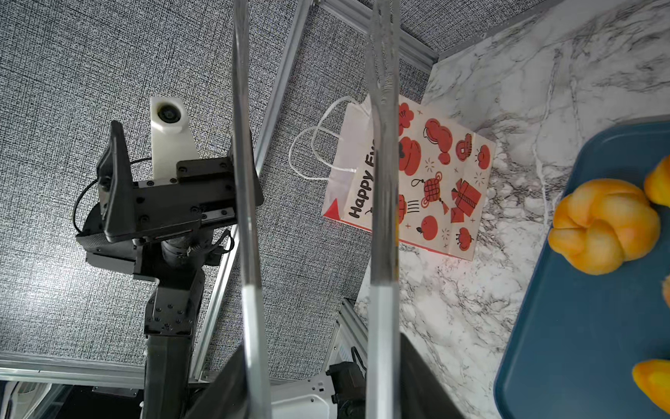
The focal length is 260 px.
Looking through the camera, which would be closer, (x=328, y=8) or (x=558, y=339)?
(x=558, y=339)

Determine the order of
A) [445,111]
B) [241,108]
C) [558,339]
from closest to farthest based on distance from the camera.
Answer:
[241,108]
[558,339]
[445,111]

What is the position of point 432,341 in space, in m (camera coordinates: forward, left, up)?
(0.499, -0.184, -0.232)

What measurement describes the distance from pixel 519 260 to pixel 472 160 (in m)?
0.172

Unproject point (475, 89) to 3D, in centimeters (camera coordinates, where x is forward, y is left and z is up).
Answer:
(57.5, -30.5, 24.6)

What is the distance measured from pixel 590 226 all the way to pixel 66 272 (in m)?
0.983

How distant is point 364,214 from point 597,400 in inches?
12.37

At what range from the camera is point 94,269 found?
60.2cm

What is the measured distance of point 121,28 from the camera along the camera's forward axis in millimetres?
543

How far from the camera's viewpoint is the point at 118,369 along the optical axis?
651mm

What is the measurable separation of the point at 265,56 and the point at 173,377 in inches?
26.15

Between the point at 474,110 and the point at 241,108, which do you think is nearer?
the point at 241,108

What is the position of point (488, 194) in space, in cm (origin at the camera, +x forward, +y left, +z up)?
(47.7, -27.6, 2.6)

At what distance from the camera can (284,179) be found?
2.362 feet

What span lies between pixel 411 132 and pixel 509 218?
0.207 meters

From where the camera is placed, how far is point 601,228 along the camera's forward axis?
298mm

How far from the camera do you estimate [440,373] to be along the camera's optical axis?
0.469m

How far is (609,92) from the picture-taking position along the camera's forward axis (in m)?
0.358

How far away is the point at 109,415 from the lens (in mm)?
651

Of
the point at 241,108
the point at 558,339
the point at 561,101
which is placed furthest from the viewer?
the point at 561,101

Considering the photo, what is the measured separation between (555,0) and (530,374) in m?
0.563

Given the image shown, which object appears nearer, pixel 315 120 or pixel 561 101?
pixel 561 101

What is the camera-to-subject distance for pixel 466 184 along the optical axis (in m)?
0.466
